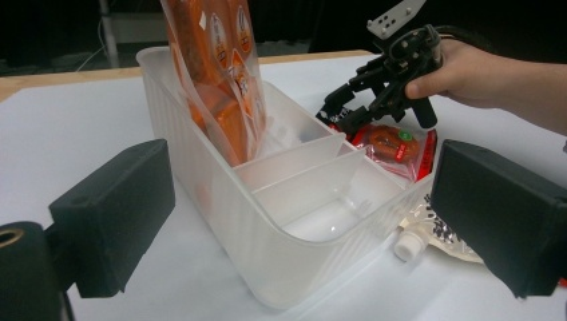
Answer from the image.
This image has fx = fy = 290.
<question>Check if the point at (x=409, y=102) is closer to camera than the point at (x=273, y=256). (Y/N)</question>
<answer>N</answer>
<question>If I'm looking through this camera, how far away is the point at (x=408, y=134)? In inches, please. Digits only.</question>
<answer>14.3</answer>
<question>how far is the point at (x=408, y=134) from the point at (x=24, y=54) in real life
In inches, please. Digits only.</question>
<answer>84.3</answer>
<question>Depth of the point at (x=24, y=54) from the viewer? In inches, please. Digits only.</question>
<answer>64.4</answer>
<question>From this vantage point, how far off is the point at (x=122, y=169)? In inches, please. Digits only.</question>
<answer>2.8</answer>
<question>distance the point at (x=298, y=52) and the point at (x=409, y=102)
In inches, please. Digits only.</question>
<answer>93.1</answer>
